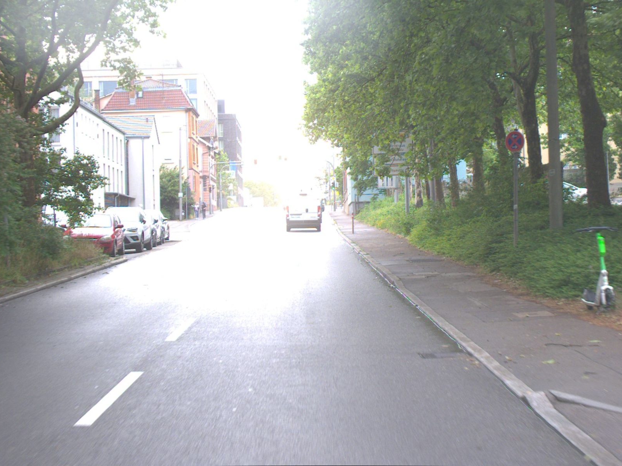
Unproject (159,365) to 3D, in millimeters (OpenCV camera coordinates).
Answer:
(-1491, 1298, 13143)

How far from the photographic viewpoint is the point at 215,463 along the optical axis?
812 centimetres

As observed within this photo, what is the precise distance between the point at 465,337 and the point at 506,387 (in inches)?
170

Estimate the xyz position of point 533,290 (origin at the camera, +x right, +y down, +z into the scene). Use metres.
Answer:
(3.70, 0.95, 22.17)

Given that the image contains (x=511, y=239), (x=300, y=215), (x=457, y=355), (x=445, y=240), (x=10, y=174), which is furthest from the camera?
(x=300, y=215)

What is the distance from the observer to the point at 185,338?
15.5m

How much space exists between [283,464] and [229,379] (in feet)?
13.0

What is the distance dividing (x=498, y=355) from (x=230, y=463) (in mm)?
5877

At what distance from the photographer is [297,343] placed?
1492cm

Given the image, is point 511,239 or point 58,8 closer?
point 511,239

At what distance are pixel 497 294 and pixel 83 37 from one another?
1811cm

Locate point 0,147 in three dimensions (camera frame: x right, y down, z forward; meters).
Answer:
(-5.06, -1.39, 21.75)

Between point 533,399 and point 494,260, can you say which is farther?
point 494,260

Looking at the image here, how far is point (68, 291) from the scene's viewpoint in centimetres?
2410

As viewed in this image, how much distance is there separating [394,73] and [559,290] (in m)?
18.9

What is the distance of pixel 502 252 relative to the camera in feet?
96.2

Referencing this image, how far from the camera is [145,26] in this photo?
41489 mm

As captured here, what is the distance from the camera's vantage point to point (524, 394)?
1089 cm

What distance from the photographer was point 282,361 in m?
13.4

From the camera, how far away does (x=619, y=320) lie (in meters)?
16.4

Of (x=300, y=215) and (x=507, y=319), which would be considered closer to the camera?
(x=507, y=319)

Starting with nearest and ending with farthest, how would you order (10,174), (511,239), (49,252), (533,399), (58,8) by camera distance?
(533,399) → (10,174) → (49,252) → (511,239) → (58,8)

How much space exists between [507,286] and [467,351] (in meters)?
9.05
